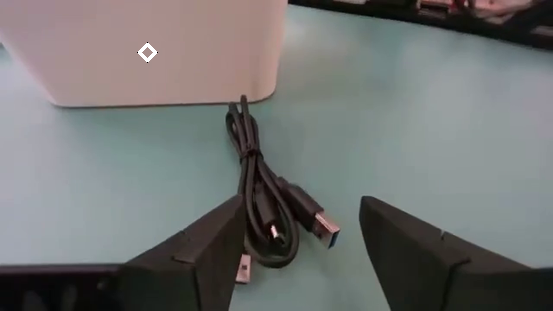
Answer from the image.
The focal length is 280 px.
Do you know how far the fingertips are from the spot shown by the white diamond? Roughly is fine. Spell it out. Fifteen centimetres.
